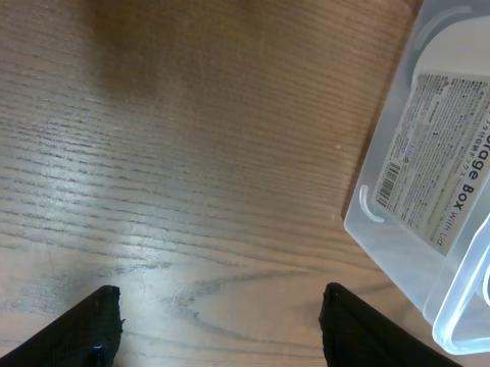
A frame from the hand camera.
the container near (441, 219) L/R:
right
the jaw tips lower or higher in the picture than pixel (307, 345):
higher
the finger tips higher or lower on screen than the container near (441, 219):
lower
